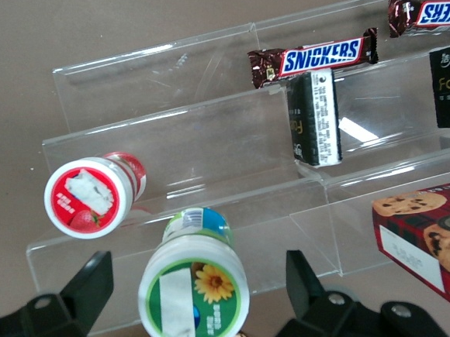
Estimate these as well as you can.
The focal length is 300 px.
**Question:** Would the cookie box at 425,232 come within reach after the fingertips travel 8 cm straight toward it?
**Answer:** No

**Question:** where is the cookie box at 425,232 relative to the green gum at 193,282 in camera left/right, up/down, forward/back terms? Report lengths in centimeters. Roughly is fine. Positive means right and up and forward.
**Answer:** [13, 2, 3]

